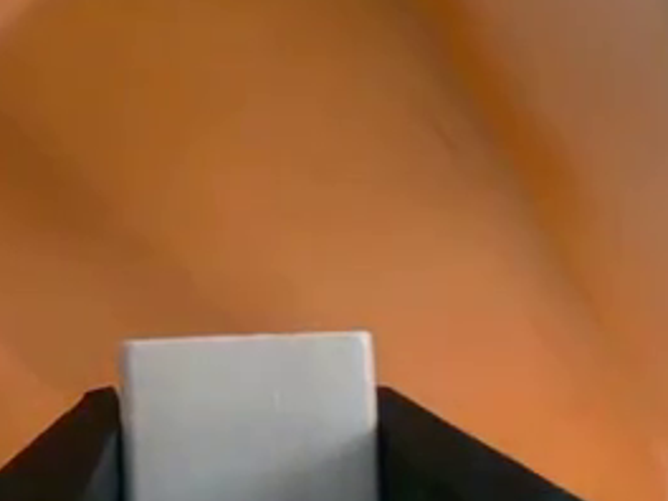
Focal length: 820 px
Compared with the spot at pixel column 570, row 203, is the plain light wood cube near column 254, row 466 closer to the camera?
Yep
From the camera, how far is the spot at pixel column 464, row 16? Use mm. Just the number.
133
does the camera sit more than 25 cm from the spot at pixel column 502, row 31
Nope
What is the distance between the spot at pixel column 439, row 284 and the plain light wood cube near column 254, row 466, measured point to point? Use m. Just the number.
0.072
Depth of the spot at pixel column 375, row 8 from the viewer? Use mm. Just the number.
131
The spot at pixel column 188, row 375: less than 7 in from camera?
Yep
